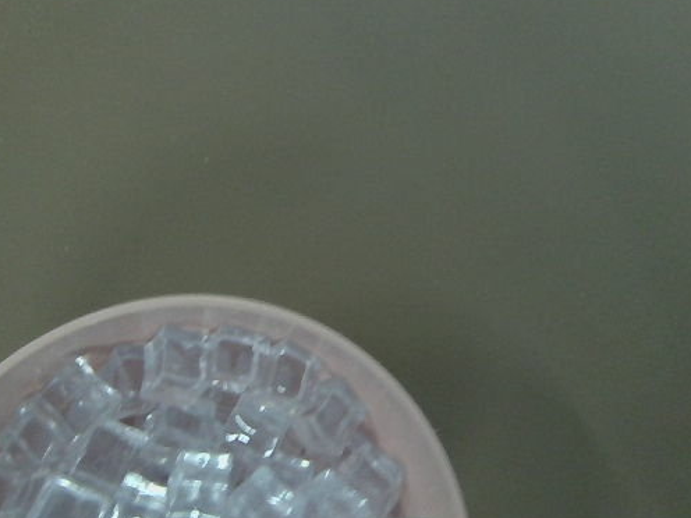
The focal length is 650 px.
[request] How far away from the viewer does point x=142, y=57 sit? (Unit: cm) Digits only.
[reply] 33.1
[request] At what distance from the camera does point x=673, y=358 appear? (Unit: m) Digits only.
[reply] 0.353
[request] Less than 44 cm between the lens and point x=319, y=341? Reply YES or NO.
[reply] YES
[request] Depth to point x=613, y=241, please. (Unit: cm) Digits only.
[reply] 35.4
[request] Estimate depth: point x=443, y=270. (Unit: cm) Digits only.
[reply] 34.0
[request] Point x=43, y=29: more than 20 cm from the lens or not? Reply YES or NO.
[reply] YES
